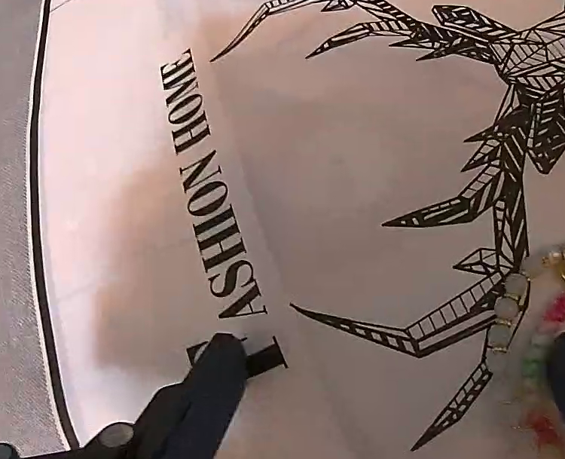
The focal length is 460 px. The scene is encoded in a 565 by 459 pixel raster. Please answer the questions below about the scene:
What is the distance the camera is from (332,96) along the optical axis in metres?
0.153

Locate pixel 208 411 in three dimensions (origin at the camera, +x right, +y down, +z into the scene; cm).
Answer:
(-1.8, 3.9, 9.6)

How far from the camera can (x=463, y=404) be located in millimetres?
110

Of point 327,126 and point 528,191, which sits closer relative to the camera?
point 528,191

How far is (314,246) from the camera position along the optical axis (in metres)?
0.135

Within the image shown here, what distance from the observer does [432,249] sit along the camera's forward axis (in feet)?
0.414

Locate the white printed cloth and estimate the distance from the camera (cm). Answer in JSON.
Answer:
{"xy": [323, 155], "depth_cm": 14.5}

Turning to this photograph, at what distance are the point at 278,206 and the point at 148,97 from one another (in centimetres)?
7.5

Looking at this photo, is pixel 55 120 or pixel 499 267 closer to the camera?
pixel 499 267

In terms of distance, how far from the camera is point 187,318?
0.137 metres

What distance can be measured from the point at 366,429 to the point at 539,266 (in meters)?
0.066

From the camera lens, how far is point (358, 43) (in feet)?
0.521

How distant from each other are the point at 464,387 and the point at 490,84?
99 mm

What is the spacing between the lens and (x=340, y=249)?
0.436 ft

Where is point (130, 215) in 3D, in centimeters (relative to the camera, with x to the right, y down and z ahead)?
(-5.3, -0.5, 15.5)

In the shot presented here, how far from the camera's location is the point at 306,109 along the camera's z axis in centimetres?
15.3

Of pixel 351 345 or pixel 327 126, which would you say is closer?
pixel 351 345

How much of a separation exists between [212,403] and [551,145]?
124 millimetres
